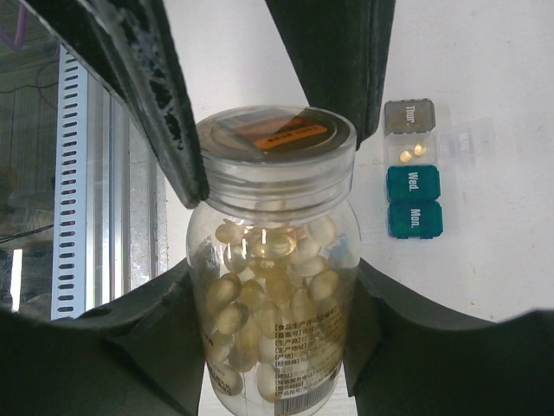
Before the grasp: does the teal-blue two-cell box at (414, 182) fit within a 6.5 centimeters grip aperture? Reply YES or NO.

YES

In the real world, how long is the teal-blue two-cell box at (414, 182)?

about 4.0 centimeters

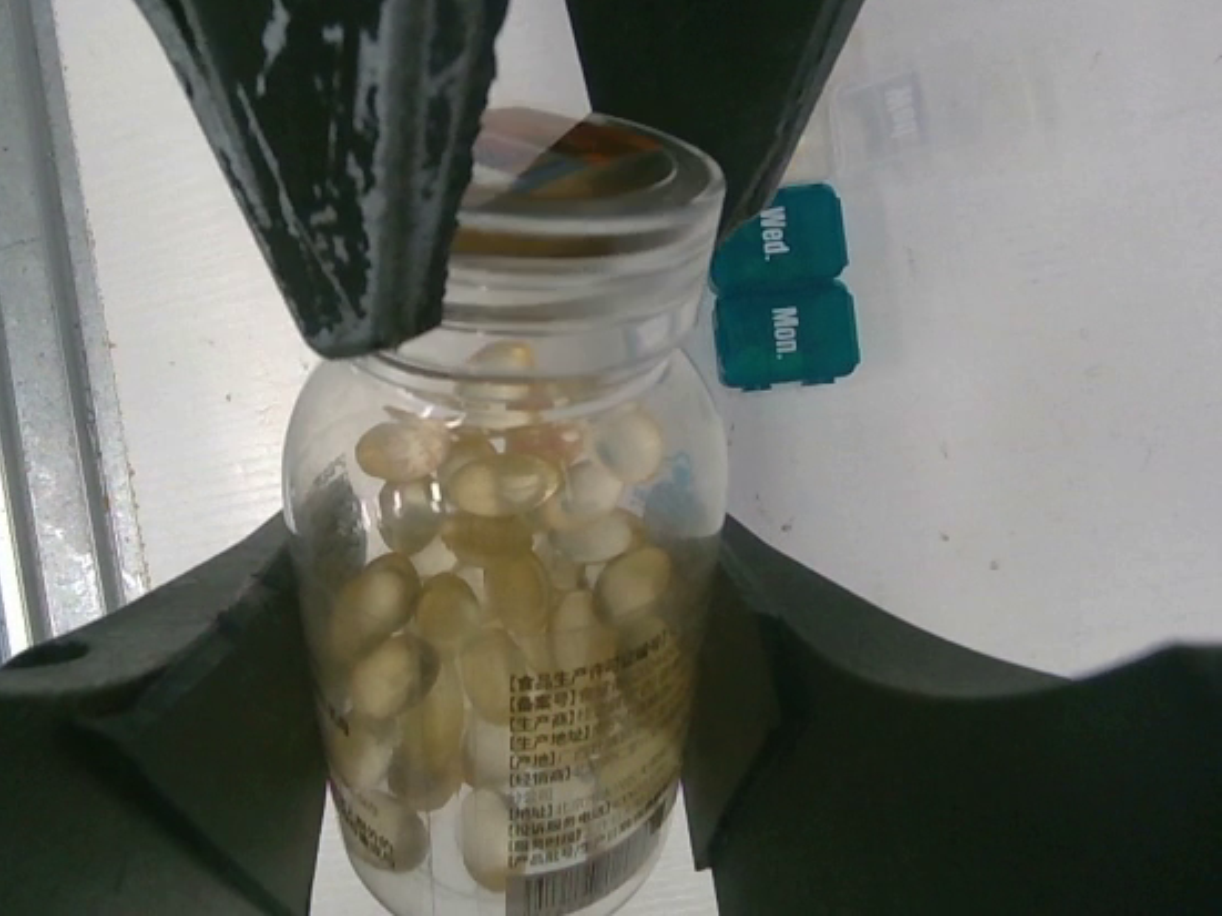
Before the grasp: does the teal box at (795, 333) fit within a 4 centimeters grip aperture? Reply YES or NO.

YES

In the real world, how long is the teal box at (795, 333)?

about 3.9 centimeters

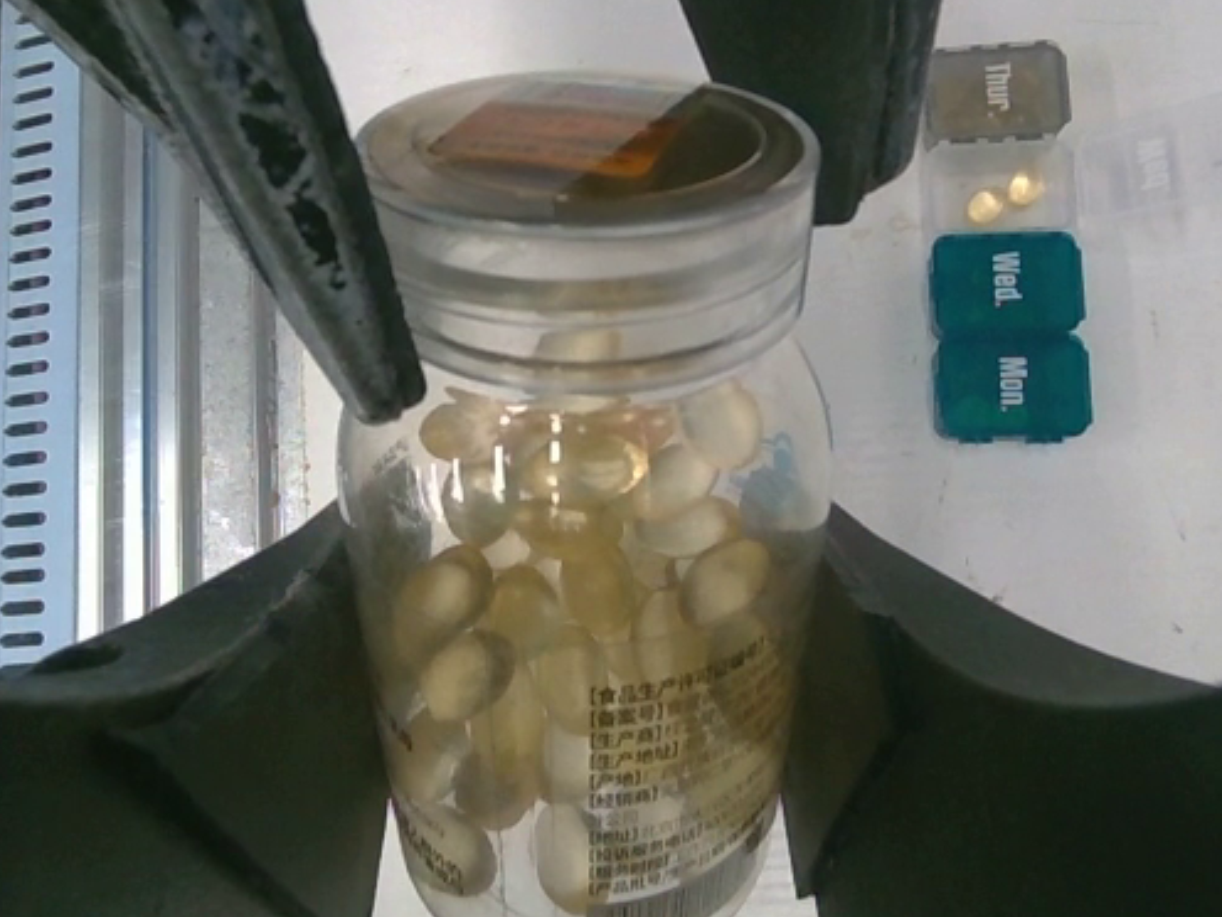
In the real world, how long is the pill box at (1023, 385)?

about 4.0 centimeters

